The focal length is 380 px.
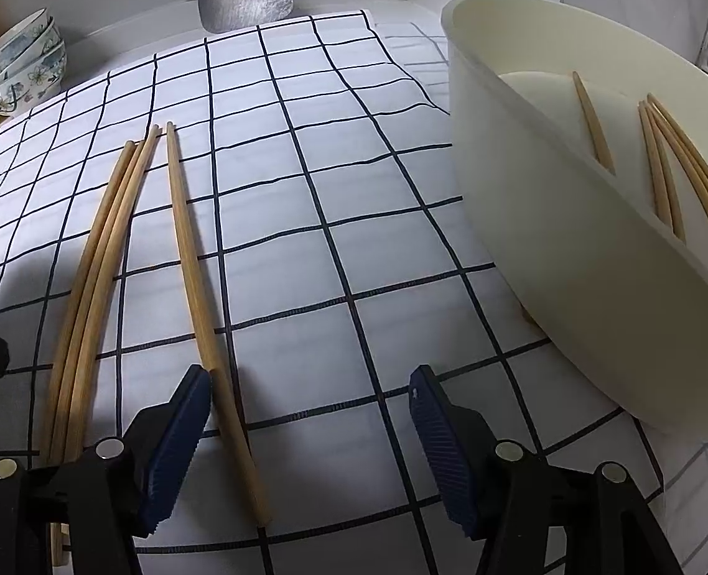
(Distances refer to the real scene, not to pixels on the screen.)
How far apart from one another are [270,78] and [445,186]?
0.162 m

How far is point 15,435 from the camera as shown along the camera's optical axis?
0.103 metres

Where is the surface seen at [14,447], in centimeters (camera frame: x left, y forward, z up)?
(13.7, 10.0, -6.8)

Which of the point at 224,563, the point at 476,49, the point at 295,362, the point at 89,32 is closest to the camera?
the point at 224,563

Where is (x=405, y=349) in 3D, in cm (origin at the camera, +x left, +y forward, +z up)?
(-1.8, 13.3, -2.2)

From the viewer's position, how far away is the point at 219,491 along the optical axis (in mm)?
103

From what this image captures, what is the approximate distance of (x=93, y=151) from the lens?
0.209 metres

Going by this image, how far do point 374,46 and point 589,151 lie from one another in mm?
194

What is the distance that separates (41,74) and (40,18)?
0.215ft

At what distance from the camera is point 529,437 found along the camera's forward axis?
0.373 ft

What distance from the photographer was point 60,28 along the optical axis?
0.275 metres

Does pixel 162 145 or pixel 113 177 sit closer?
pixel 113 177

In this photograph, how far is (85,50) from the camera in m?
0.309

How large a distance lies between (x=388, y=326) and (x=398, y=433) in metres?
0.039

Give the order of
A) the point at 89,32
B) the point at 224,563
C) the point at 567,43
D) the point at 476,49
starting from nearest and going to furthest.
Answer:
1. the point at 224,563
2. the point at 476,49
3. the point at 567,43
4. the point at 89,32

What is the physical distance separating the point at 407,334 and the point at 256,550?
0.089 metres

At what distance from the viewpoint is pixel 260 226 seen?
0.166m

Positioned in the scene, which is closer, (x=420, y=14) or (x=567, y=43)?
(x=567, y=43)

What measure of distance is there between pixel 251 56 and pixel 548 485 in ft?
1.063

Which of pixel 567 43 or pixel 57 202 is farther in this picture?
pixel 567 43

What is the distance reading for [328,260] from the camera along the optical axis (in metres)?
0.155

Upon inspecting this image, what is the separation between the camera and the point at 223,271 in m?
0.152

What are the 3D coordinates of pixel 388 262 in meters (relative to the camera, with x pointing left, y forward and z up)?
(-0.014, 0.154, 0.010)
